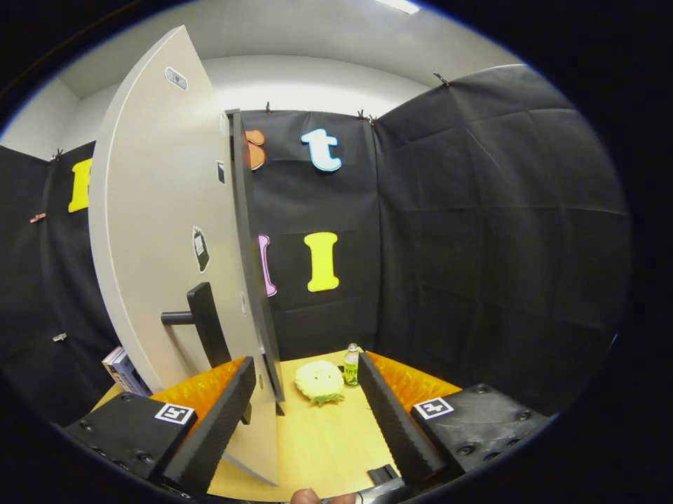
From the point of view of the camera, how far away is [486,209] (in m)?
0.688

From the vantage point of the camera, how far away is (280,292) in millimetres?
985

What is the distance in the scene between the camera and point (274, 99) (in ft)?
2.842

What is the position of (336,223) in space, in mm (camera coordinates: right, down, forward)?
(0, -149, 1043)

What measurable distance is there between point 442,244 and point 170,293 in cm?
93.1

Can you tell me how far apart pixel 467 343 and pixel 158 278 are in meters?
1.015

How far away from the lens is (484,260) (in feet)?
2.353

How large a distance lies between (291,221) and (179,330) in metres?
0.844

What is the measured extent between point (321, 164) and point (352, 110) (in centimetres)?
47.2

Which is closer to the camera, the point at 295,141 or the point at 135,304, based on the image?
the point at 135,304

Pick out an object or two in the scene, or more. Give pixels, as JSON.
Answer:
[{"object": "pale wall", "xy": [297, 85]}, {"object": "white ceiling", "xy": [283, 31]}, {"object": "light wooden desk", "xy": [326, 441]}, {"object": "bright strip light", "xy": [399, 5]}]

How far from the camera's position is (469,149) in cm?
68.1

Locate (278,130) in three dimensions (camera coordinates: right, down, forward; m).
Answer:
(-0.234, -0.627, 0.868)

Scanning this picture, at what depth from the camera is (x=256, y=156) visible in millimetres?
846

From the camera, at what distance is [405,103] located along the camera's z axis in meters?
0.851

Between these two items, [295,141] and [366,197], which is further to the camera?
[366,197]

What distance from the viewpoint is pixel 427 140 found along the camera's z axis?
32.70 inches

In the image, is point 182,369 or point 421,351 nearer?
point 182,369
